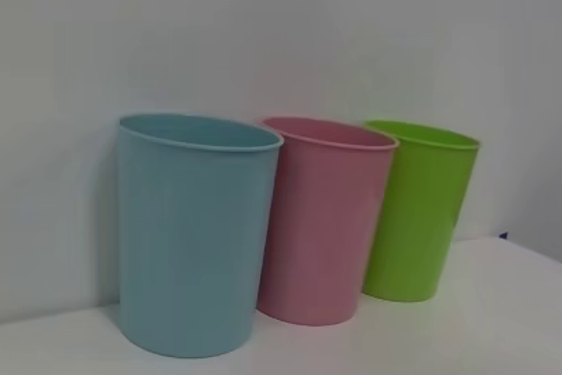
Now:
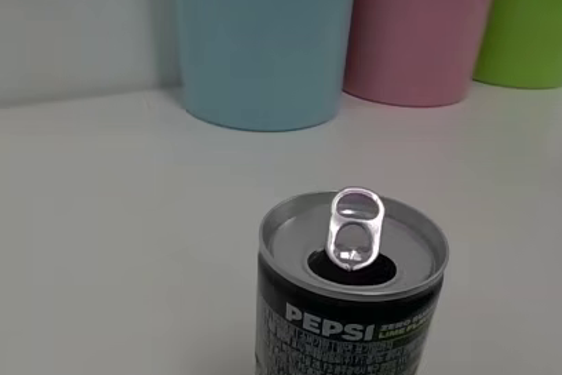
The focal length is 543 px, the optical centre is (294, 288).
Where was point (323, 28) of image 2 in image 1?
[240, 283]
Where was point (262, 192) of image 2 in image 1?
out of view
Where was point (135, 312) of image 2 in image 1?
out of view
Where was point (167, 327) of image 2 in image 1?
out of view
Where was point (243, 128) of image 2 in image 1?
[172, 354]
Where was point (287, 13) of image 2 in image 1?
[212, 275]
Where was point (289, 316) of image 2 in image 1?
out of view
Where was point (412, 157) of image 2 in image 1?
out of view
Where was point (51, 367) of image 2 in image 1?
out of view
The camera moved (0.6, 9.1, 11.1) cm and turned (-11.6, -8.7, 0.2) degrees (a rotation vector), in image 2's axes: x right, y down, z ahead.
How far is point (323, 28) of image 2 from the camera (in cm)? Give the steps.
In image 1: (240, 283)
Lens distortion: small
With the camera's turn undone = (240, 283) rotated by (11.6, 8.7, -0.2) degrees = (322, 171)
Shift in y = 171 - 28 = 143 px
Pixels from centre = 171 - 288 = -117 px
Depth = (focal length · move down - pixels from centre · move ahead) / shift = (543 · 9.1 - (-117) · 11.1) / 143 = (4941.3 - (-1298.7)) / 143 = 6240 / 143 = 43.6 cm
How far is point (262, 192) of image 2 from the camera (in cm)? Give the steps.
In image 1: out of view, so can't triangulate
Estimated depth ≈ 37.9 cm
